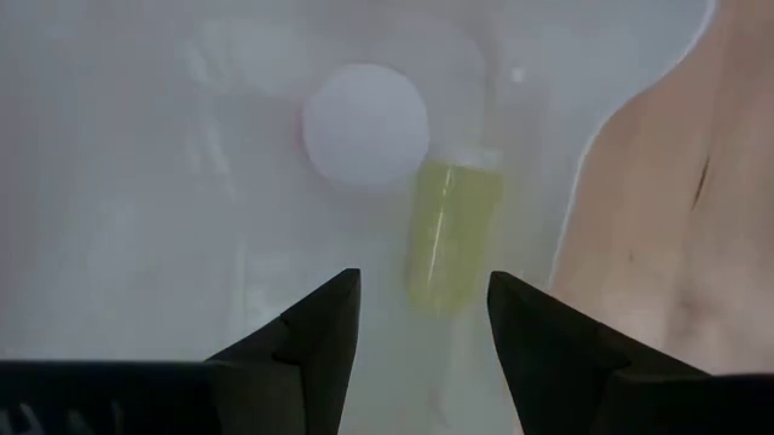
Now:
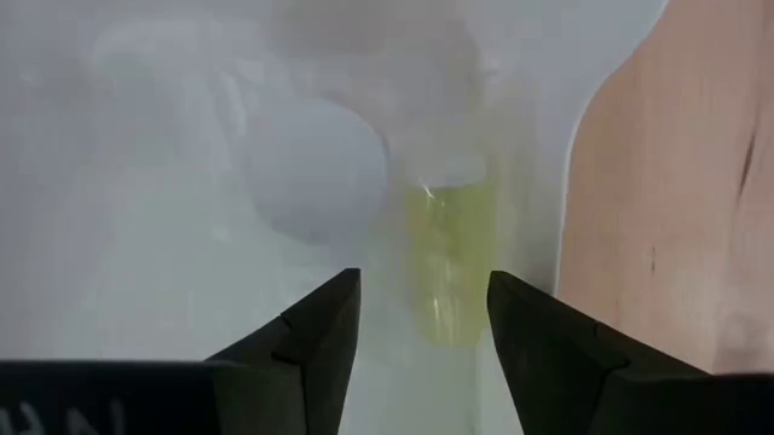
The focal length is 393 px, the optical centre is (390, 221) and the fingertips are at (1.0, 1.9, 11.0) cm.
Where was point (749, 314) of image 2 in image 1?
[693, 304]
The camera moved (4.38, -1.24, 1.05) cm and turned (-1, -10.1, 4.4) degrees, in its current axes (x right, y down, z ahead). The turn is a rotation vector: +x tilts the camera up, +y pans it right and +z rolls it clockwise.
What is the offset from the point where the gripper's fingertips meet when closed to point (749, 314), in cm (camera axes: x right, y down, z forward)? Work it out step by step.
Match in image 1: (693, 304)
Lens distortion: small
Corrected for the turn = (693, 304) rotated by (1, 10.1, -4.4) degrees = (828, 280)
Disparity in x = 828 - 749 = 79 px
Pixels from centre = 828 - 390 = 438 px
Depth = (focal length · move right - pixels from centre · move ahead) / disparity = (393 · 4.38 - 438 · 1.05) / 79 = (1721.34 - 459.9) / 79 = 1261.44 / 79 = 16.0 cm
Right of the camera ≈ 14.8 cm
Down from the camera ≈ 3.8 cm
Offset = (right, down, depth) - fingertips = (14.8, 3.8, 16.0) - (1.0, 1.9, 11.0) = (13.8, 1.9, 5.0) cm
If I closed now, would that point be between the fingertips? no
